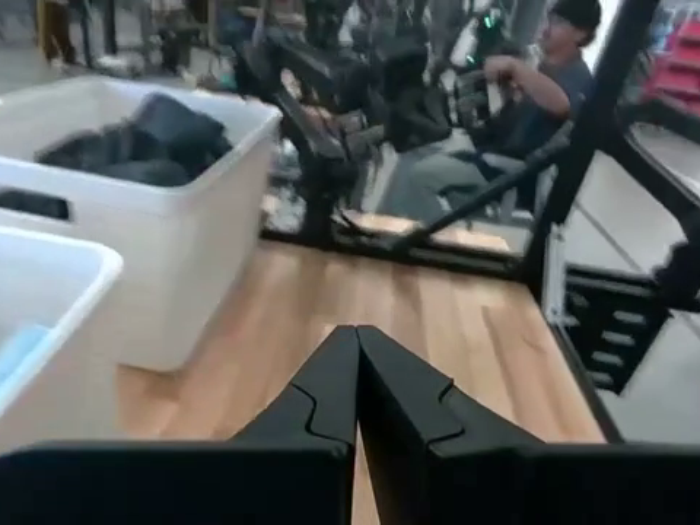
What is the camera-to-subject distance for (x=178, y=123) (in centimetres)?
55.3

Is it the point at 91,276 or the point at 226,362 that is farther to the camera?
the point at 226,362

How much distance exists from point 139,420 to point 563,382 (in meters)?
0.496

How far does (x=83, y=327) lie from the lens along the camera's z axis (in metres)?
0.241

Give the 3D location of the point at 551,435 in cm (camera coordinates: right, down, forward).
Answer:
(21.8, 18.7, 52.3)

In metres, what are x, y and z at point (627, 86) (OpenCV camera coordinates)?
(0.382, -0.243, 0.676)

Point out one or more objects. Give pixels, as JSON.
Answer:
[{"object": "seated person", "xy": [544, 89]}]

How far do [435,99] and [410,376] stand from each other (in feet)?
1.672

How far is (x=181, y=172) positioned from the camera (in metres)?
0.469

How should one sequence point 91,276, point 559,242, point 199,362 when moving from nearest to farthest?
point 91,276, point 199,362, point 559,242

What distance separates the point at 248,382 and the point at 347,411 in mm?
463

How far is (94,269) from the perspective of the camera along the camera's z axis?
0.906 feet

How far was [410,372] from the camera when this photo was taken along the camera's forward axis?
0.080 metres

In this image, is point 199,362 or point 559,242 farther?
point 559,242

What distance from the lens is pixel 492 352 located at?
639mm

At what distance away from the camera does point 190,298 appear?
0.468m

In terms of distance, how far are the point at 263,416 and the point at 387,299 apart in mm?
647

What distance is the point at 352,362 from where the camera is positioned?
8.3cm
